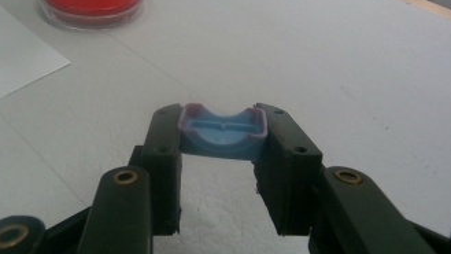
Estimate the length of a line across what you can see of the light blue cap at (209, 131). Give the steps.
Actual span ≈ 2.3 cm
Edge pixels: (178, 129), (267, 135)
Apparent span = sqrt((267 - 178)^2 + (135 - 129)^2) = 89 px
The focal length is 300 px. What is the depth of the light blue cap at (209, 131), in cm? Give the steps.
Depth = focal length * actual span / apparent span = 300 * 2.3 / 89 = 7.8 cm
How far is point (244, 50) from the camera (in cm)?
23.0
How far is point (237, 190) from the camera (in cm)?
14.8
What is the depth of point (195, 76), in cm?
20.2
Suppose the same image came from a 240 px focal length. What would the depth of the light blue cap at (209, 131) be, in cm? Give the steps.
Depth = focal length * actual span / apparent span = 240 * 2.3 / 89 = 6.2 cm
